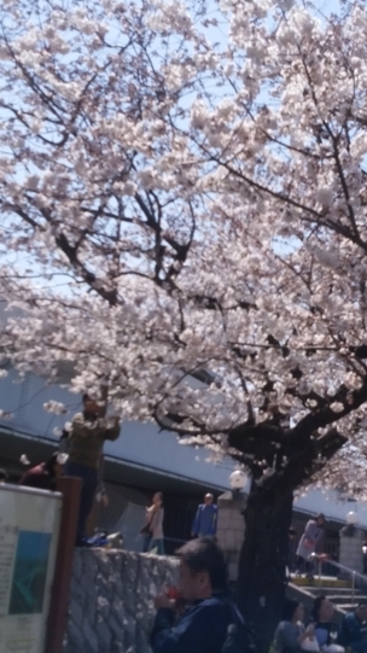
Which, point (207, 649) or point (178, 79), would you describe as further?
point (178, 79)

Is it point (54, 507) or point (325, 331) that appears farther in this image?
point (325, 331)

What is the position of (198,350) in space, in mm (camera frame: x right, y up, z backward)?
(129, -204, -9229)

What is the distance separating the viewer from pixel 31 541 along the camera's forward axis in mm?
6115

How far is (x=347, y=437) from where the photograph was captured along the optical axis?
36.0 feet

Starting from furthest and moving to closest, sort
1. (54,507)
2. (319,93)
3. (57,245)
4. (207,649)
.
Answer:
(57,245) → (319,93) → (54,507) → (207,649)

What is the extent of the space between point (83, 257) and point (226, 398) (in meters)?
2.01

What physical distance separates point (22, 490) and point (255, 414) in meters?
5.03

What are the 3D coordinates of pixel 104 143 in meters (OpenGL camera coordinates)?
(-0.68, 1.59, -9.40)

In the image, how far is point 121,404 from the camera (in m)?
9.92

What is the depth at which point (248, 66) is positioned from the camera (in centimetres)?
807

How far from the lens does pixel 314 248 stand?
8034 mm

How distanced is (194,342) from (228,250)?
99 cm

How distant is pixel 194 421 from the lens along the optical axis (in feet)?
35.2

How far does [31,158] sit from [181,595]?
5306 mm

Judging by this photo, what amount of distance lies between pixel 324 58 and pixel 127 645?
6.00 m

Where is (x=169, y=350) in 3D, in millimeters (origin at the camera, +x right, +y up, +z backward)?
(-118, -206, -9321)

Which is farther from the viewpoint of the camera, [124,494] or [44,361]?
[124,494]

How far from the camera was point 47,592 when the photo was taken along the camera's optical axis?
6.31 metres

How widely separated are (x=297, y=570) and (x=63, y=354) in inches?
824

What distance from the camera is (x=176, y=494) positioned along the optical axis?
122ft

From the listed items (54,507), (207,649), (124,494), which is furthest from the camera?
(124,494)

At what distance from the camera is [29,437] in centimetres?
2298
